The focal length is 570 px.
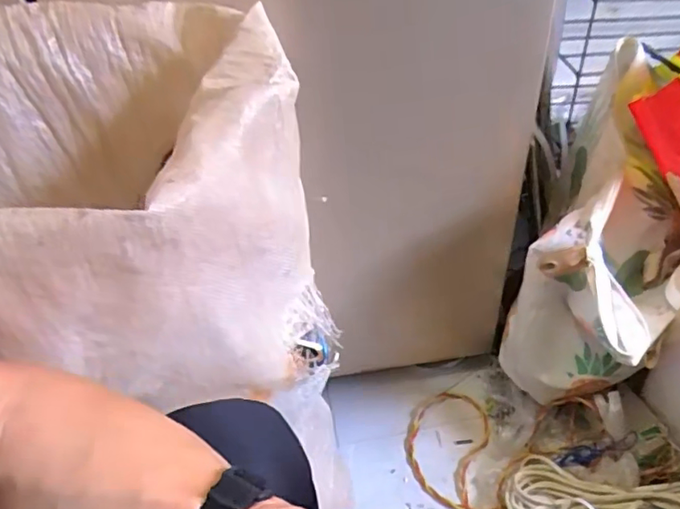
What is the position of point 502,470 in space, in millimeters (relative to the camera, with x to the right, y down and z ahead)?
(241, 323, 785)

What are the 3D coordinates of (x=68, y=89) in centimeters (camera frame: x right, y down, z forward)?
(-20.8, -12.4, 50.7)

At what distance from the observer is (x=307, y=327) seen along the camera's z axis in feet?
1.858

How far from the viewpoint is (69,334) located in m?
0.366

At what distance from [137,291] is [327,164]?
37.2 centimetres

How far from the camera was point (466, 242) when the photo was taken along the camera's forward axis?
0.789 meters

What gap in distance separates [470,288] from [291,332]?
1.274 ft

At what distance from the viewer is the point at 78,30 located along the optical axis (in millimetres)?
497

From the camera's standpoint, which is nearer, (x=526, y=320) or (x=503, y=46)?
(x=503, y=46)

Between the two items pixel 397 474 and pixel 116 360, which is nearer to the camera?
pixel 116 360

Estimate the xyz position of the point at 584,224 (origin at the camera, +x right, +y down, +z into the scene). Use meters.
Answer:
(0.271, -0.032, 0.604)

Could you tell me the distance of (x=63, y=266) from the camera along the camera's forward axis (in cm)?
33.2

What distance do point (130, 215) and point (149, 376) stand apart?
0.152 m

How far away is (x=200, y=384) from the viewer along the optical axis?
45.4cm

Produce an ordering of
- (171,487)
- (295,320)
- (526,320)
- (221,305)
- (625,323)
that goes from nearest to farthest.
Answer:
(171,487), (221,305), (295,320), (625,323), (526,320)

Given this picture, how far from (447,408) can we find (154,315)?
601 millimetres

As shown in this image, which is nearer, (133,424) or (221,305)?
(133,424)

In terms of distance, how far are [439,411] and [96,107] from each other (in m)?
0.628

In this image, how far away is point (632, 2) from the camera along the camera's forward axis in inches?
51.64

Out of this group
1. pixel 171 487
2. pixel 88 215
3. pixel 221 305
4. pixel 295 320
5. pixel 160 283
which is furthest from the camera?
pixel 295 320

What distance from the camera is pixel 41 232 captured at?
321mm

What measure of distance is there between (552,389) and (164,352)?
55.5 centimetres

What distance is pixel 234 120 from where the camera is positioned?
0.402m
